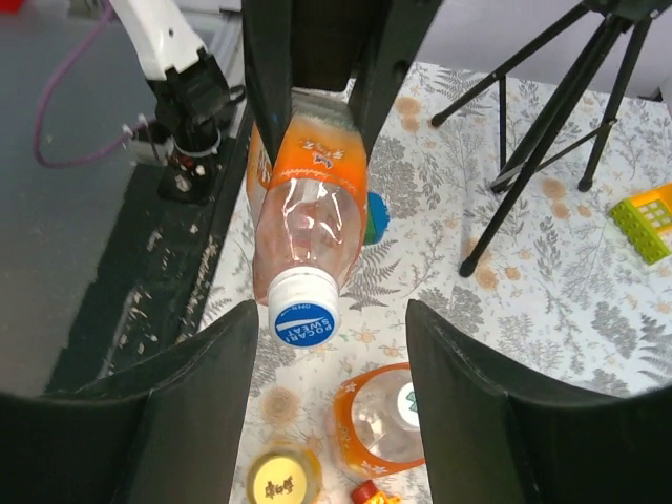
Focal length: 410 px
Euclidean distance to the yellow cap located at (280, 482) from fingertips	13.6 centimetres
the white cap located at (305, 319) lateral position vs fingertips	1.1 centimetres to the left
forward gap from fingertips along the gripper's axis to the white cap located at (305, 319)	0.6 centimetres
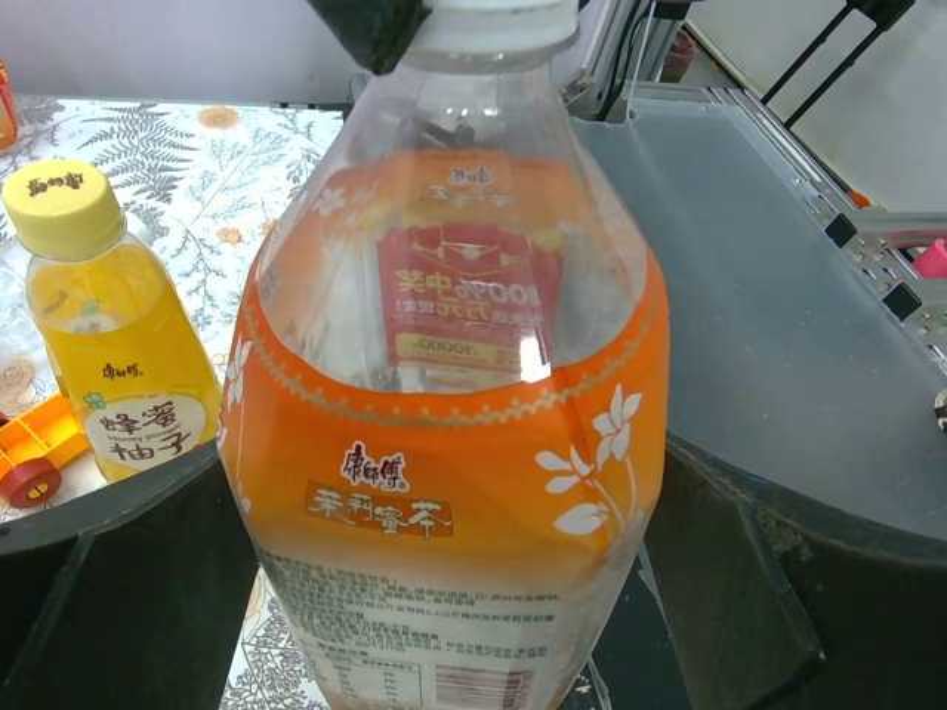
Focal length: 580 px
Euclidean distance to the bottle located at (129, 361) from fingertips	14.2 centimetres
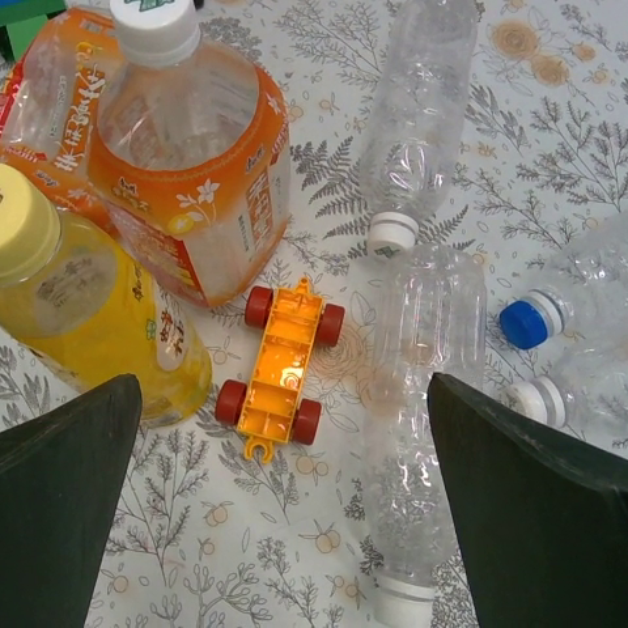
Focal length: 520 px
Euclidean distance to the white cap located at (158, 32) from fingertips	12.9 centimetres
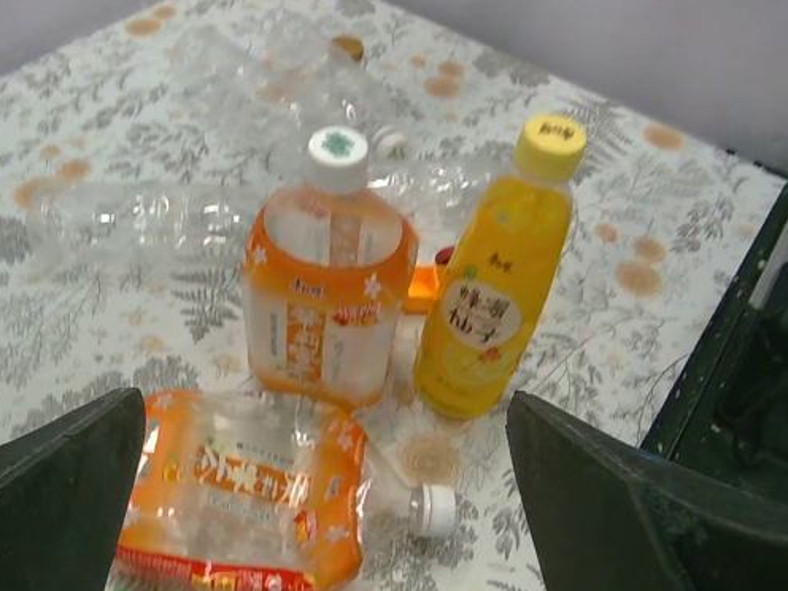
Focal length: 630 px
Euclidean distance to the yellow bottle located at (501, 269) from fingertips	20.5 centimetres
